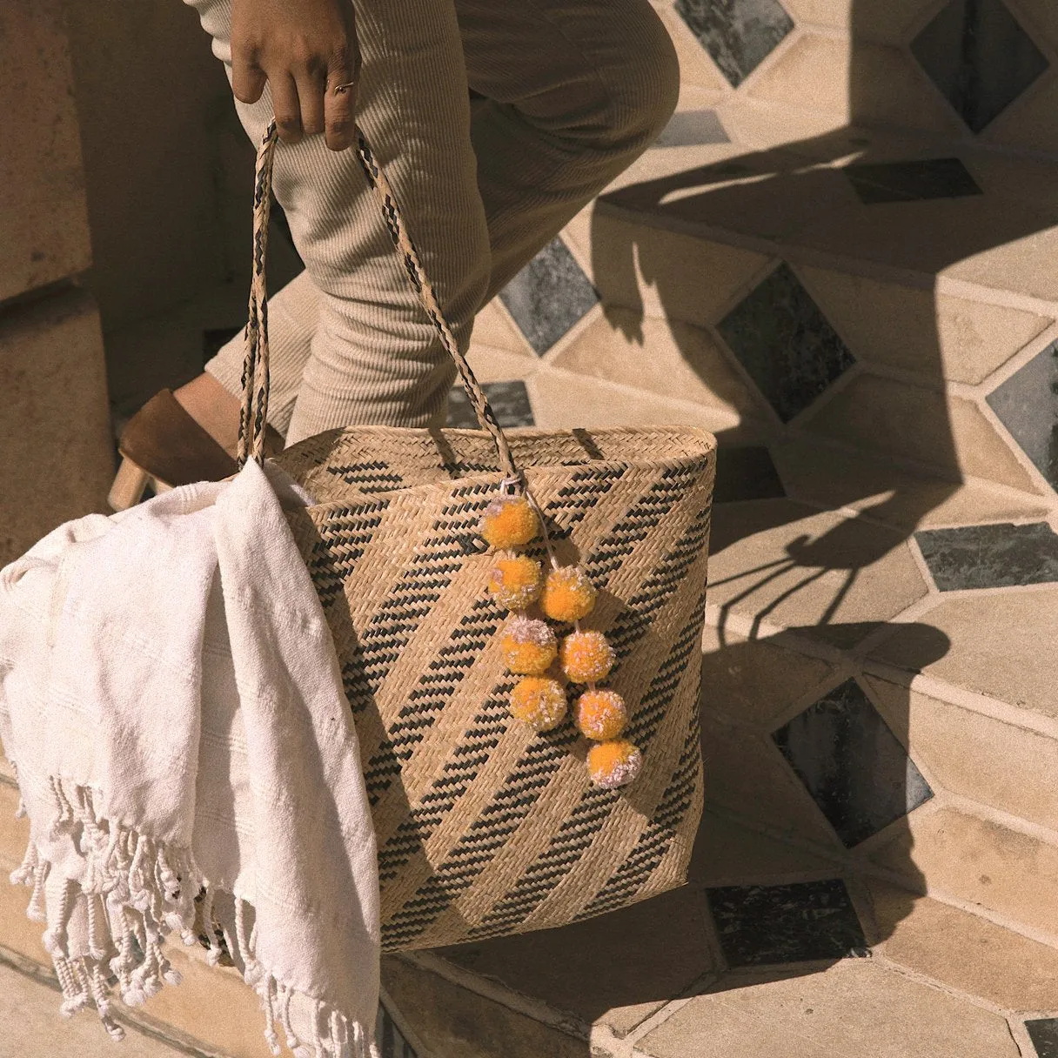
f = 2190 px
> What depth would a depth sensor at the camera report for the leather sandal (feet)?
6
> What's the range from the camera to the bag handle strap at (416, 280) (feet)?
5
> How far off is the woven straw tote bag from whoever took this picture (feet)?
5
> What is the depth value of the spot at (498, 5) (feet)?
6
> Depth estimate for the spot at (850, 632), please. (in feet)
6
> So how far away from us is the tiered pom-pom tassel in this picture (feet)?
5
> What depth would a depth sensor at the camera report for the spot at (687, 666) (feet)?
5
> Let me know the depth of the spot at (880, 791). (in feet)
6
